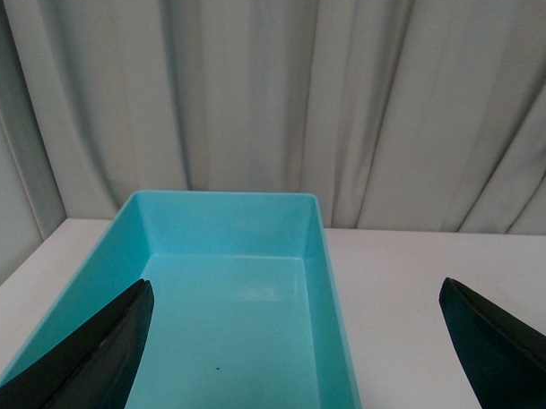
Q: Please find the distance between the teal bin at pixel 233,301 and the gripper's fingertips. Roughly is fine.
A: About 354 millimeters.
